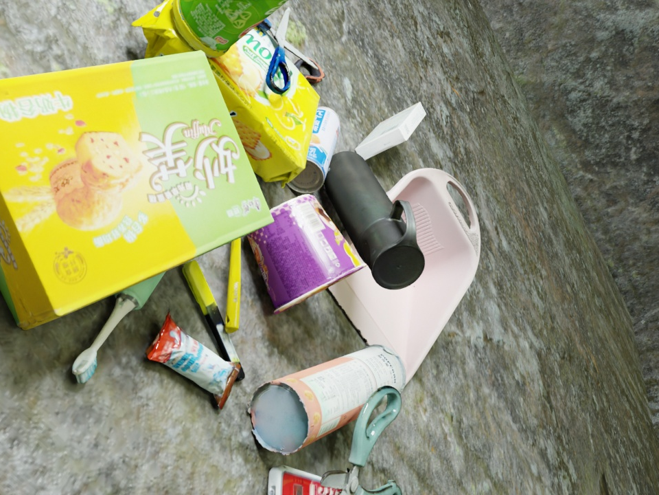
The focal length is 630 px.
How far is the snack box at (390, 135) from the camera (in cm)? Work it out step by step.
Opposite edges: (355, 151), (425, 112)
True size across the view ≈ 13.3 cm
Size in the image = √((425 - 355)² + (151 - 112)²) = 80 px
Distance = focal length · true size / size in the image = 630 · 13.3 / 80 = 104.7 cm
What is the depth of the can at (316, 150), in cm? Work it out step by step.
Opposite edges: (332, 109), (299, 194)
True size across the view ≈ 12.0 cm
Size in the image = √((332 - 299)² + (194 - 109)²) = 91 px
Distance = focal length · true size / size in the image = 630 · 12.0 / 91 = 83.1 cm
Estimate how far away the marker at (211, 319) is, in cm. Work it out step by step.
Opposite edges: (188, 262), (242, 379)
True size across the view ≈ 12.1 cm
Size in the image = √((242 - 188)² + (379 - 262)²) = 129 px
Distance = focal length · true size / size in the image = 630 · 12.1 / 129 = 59.1 cm
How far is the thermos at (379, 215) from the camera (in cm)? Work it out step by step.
Opposite edges: (339, 152), (414, 281)
True size across the view ≈ 18.2 cm
Size in the image = √((414 - 339)² + (281 - 152)²) = 149 px
Distance = focal length · true size / size in the image = 630 · 18.2 / 149 = 77.0 cm
